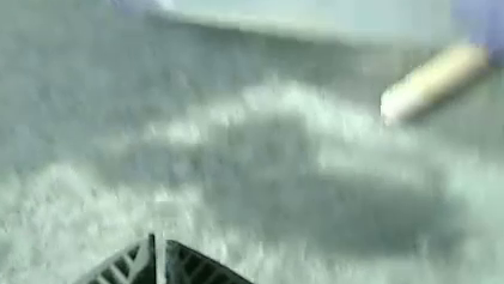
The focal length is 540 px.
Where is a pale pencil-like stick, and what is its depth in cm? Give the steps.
Position in the image: (462, 61)
Opposite edges: (423, 65), (443, 97)
Span in the image = √((443 - 423)² + (97 - 65)²) = 38 px
Actual span ≈ 1.8 cm
Distance from the camera = focal length · actual span / span in the image = 540 · 1.8 / 38 = 25.6 cm
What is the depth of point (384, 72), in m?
0.25
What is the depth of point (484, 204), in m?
0.21
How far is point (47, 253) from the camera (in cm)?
24.8
